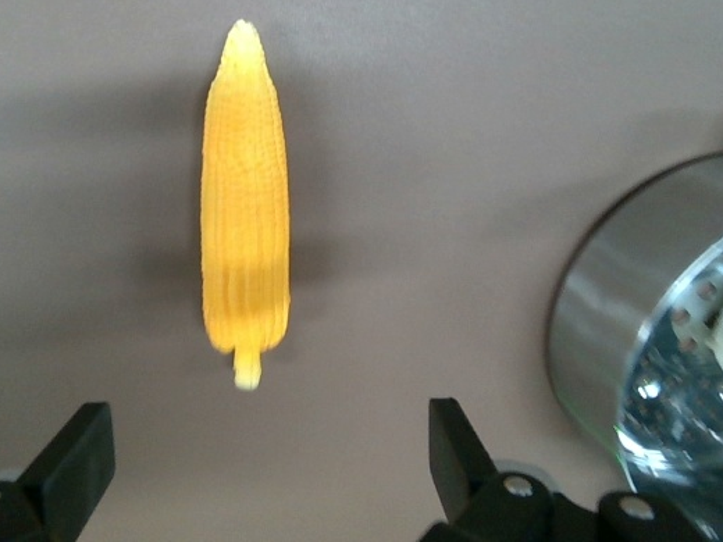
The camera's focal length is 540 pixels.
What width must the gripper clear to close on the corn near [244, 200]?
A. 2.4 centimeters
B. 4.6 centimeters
B.
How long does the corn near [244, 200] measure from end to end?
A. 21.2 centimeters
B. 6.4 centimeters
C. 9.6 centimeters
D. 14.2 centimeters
A.
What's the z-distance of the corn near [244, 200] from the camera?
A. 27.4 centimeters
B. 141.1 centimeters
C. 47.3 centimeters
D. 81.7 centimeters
A.
